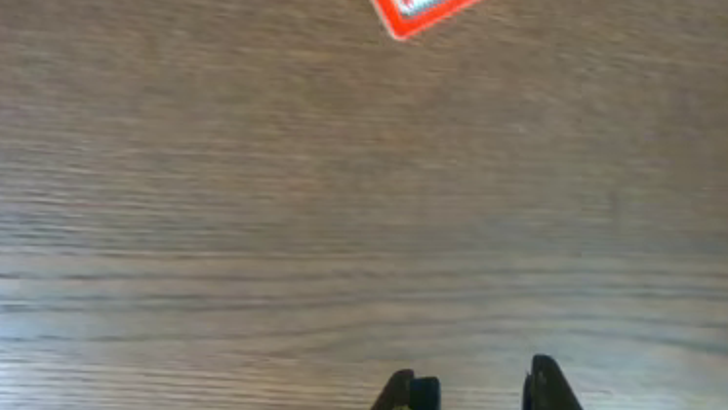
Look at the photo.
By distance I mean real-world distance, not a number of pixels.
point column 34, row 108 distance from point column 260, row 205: 6.9 centimetres
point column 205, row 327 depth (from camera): 21.3 centimetres
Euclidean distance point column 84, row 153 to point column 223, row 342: 7.2 centimetres
